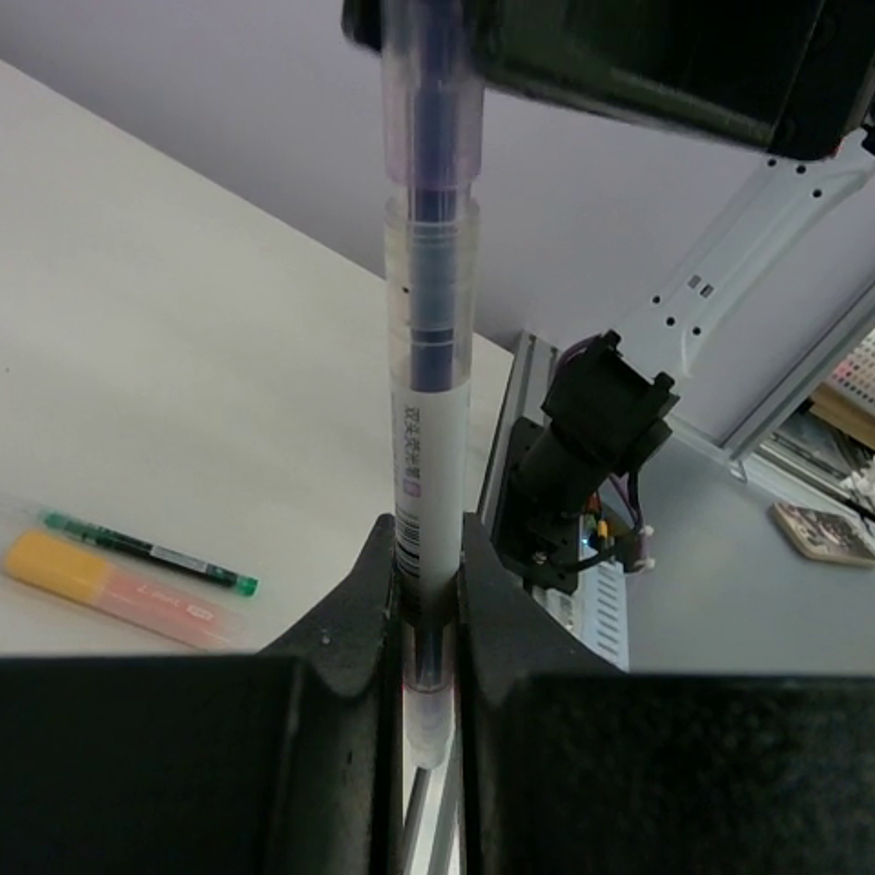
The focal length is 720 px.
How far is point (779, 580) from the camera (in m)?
0.708
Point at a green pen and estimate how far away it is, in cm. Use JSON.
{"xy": [144, 549], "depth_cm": 37.6}
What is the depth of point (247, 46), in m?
0.737
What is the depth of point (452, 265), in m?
0.079
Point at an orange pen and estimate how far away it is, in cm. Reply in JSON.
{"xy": [117, 587], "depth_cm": 34.5}
